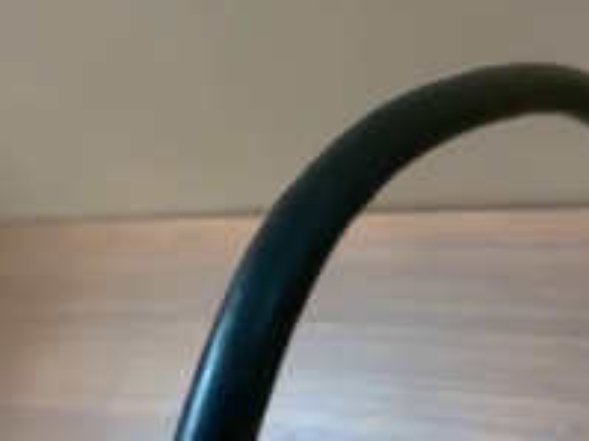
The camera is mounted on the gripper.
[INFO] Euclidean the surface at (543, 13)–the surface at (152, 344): 452 mm
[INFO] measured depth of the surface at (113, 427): 806 mm
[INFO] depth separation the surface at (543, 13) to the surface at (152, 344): 301 mm
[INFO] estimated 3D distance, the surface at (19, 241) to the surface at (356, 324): 456 mm
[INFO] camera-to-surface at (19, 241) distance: 1026 mm
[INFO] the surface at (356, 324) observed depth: 734 mm
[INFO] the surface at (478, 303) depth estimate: 689 mm
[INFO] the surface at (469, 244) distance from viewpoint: 720 mm
